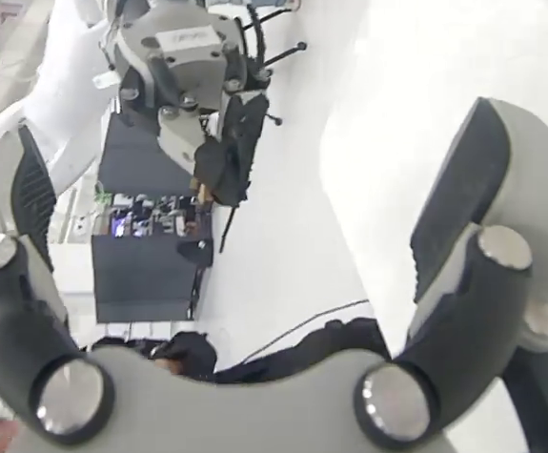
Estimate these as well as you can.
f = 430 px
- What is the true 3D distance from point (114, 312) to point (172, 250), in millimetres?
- Just about 1132 mm.
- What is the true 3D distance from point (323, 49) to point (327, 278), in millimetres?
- Just about 1172 mm.
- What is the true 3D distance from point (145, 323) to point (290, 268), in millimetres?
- Just about 3690 mm.
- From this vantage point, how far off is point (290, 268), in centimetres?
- Maybe 274.9 cm.
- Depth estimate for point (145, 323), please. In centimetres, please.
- It's 586.4 cm away.
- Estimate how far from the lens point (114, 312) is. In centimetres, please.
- Depth: 567.4 cm.
